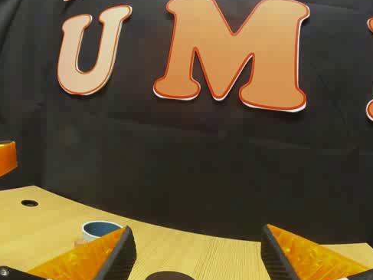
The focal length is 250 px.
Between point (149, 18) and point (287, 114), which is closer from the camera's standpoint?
point (287, 114)

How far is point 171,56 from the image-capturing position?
0.561 meters

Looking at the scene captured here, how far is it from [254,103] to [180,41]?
0.809 feet

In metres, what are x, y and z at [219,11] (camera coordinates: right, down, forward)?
(0.077, -0.347, 0.512)

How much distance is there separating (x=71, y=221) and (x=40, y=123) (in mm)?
412

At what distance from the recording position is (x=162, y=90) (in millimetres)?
576

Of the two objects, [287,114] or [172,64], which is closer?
[287,114]

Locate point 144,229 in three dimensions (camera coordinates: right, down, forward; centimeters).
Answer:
(-10.8, 25.7, 58.1)

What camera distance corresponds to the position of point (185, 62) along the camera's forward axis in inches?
21.64

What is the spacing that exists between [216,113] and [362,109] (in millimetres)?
330

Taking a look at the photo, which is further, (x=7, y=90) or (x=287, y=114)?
(x=7, y=90)

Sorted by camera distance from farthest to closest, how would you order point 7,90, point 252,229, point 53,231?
point 7,90 → point 252,229 → point 53,231

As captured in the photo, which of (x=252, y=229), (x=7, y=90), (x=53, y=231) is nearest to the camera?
(x=53, y=231)

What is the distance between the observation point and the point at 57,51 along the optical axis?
70.7 centimetres

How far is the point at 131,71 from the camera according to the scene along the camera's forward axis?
1.979 feet

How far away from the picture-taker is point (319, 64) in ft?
1.461

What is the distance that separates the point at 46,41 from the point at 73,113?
1.168 ft

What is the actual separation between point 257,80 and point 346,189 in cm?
34.8

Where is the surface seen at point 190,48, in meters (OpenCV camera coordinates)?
(0.008, -0.245, 0.542)

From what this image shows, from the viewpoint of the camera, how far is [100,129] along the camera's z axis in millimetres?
648

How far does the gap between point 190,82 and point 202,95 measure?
0.047 m

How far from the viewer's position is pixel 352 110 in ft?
1.414

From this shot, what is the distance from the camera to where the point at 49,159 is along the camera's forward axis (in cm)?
72.7
